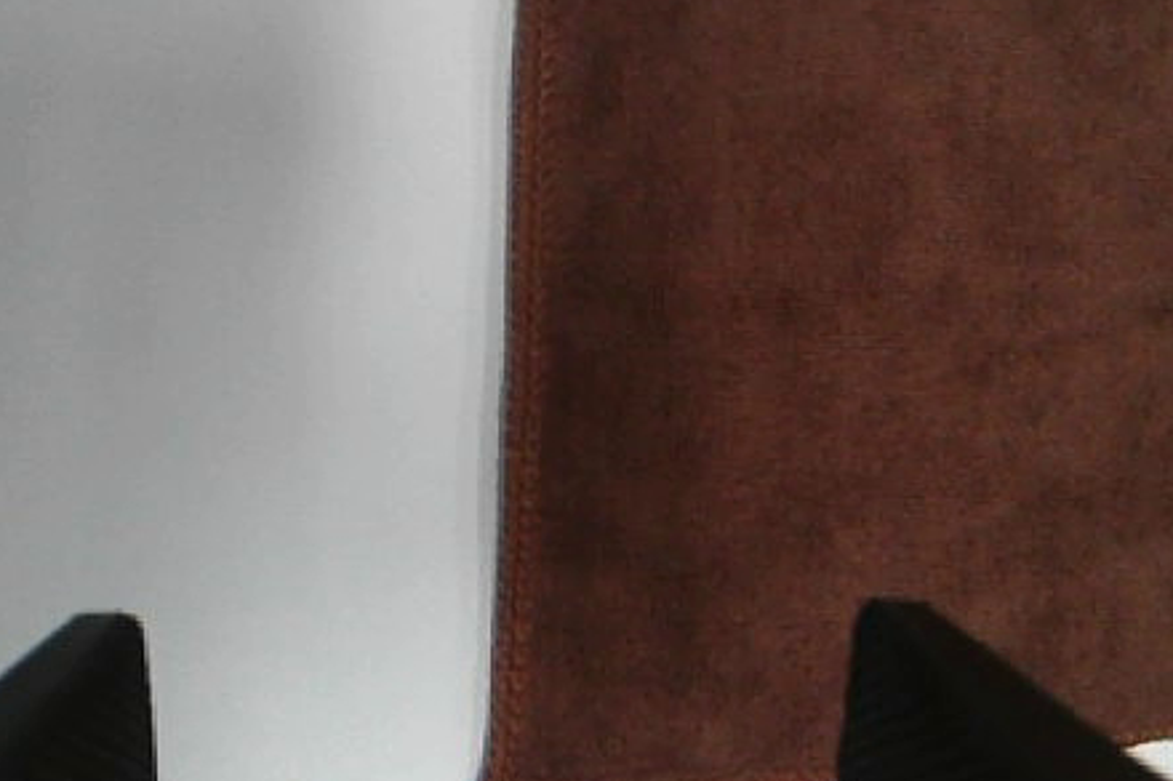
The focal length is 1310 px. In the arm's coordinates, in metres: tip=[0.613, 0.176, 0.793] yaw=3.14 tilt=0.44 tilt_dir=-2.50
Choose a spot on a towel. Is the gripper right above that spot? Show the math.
Towel: pixel (926, 257)
Spot straight below the gripper: (314, 533)
Gap right in the picture: about 0.102 m
Gap up in the picture: about 0.039 m
Picture right, in the arm's axes = (cos(yaw), sin(yaw)) = (cos(3.14), sin(3.14)) = (-1.000, 0.002)
Picture up, in the arm's axes = (-sin(yaw), cos(yaw)) = (-0.002, -1.000)
Move = gap right * picture right + gap up * picture up = 0.102 * (-1.000, 0.002) + 0.039 * (-0.002, -1.000) = (-0.102, -0.039) m
New position = tip + move = (0.613, 0.176) + (-0.102, -0.039) = (0.511, 0.137) m
Length of the move = sqrt((-0.102)^2 + (-0.039)^2) = 0.109 m
Lined up (within 0.02 m)? 0.109 >= 0.02, so no
